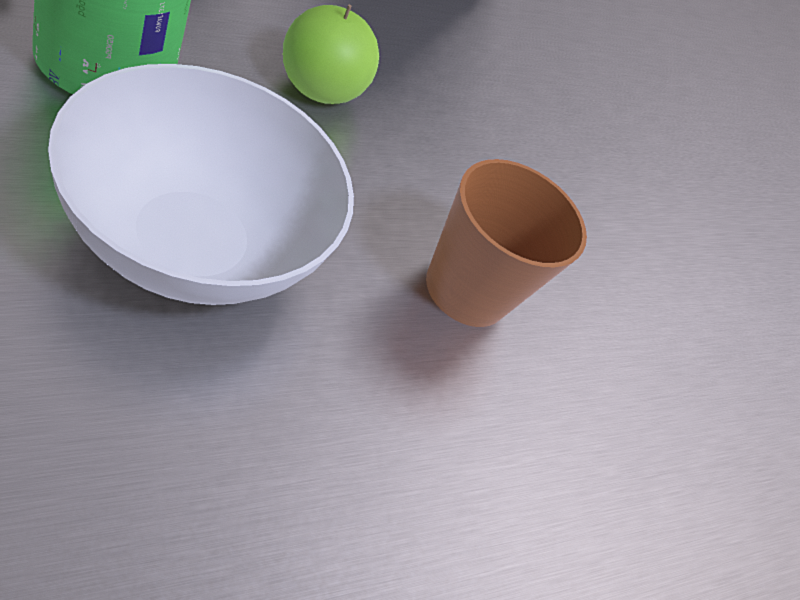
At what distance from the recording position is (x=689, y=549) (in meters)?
0.47

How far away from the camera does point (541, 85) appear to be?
0.72 m

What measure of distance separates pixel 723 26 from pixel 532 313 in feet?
2.01

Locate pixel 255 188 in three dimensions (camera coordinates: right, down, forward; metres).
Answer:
(-0.090, -0.069, 0.499)

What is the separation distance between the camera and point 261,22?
0.62 m

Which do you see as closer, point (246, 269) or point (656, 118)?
point (246, 269)

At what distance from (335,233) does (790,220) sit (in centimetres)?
50.1

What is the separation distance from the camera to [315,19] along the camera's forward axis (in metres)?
0.55

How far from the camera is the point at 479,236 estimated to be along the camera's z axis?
0.45 metres

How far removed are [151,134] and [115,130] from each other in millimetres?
24

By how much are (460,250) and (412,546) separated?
6.65 inches

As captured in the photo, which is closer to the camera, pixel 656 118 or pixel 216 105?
pixel 216 105

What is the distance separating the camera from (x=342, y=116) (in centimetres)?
59.2

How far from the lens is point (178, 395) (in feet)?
1.34

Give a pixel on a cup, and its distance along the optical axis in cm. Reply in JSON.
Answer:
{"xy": [514, 222], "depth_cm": 52.4}

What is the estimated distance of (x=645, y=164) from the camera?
27.98 inches

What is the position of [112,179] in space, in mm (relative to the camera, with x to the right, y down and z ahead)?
(-164, -69, 459)

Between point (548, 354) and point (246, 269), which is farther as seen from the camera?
point (548, 354)
